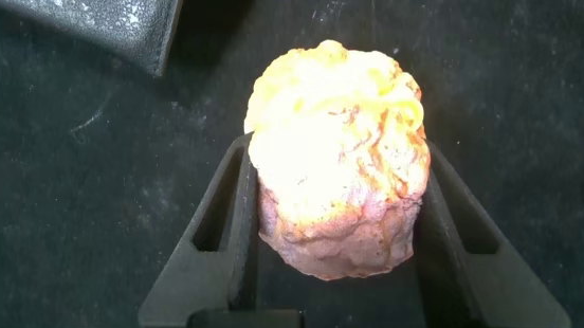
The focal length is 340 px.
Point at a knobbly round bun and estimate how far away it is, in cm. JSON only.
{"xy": [340, 152], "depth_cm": 9.1}
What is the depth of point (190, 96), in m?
0.139
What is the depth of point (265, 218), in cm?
10.0
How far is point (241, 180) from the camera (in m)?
0.098
